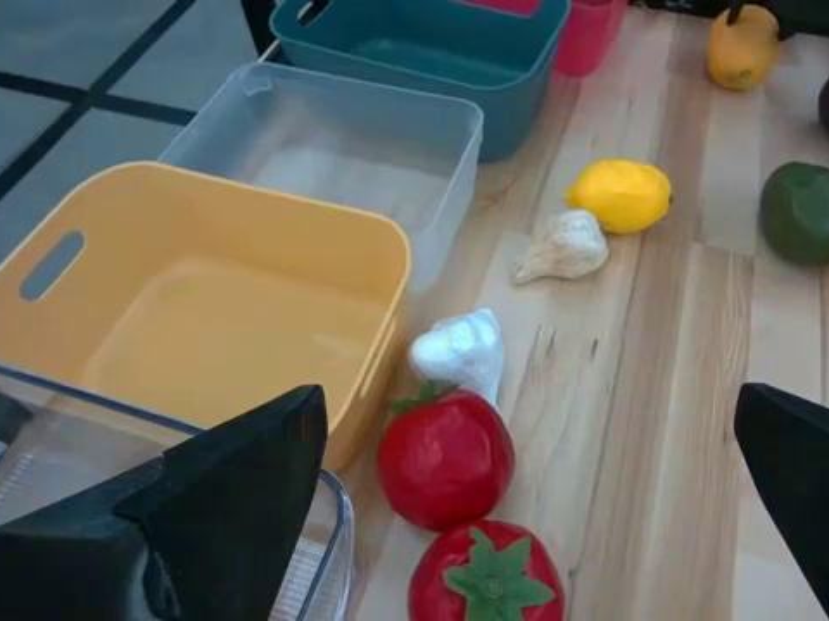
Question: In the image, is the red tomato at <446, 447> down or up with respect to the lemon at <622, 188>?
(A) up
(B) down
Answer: B

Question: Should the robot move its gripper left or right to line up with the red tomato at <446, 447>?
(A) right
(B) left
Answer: B

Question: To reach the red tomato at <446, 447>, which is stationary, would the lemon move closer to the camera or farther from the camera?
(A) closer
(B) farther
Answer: A

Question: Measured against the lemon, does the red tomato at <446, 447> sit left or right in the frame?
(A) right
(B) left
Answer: B

